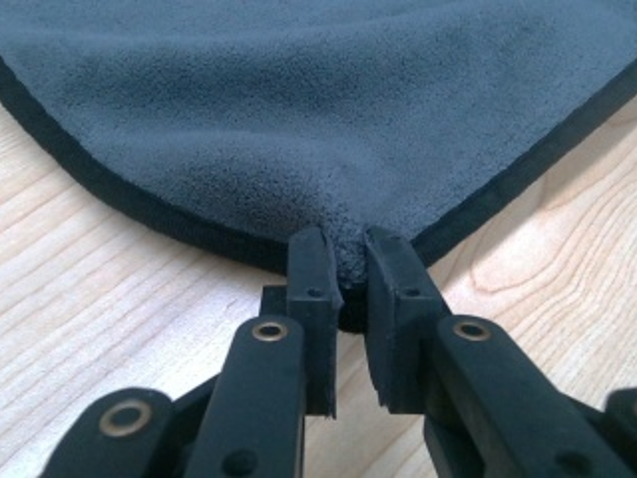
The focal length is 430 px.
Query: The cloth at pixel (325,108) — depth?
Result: roughly 14.8cm
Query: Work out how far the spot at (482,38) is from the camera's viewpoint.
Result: roughly 16.8cm
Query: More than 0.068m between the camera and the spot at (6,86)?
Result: yes
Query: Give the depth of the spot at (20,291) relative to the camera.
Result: roughly 12.9cm
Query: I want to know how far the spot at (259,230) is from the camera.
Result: roughly 11.9cm
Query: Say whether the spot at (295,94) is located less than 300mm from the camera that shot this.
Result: yes
